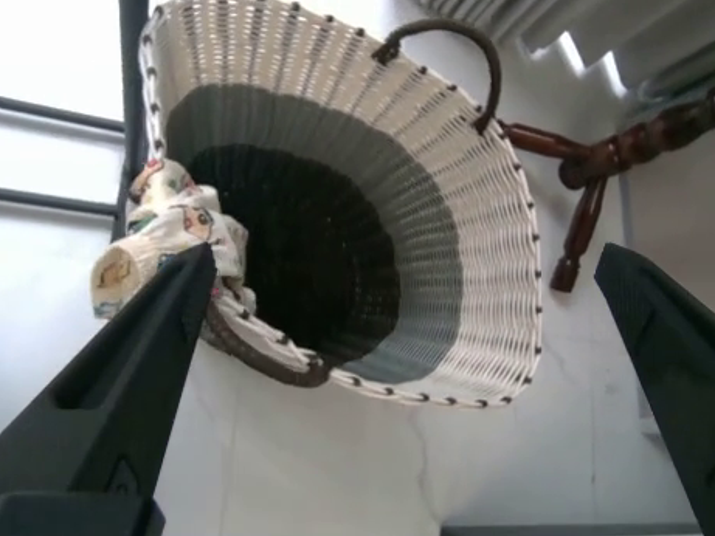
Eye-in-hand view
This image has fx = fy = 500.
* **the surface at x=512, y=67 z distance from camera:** 47 in
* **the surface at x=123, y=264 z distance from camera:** 14 in
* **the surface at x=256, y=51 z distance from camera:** 22 in
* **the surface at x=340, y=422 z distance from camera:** 36 in
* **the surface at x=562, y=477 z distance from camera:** 42 in
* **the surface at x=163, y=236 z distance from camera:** 14 in
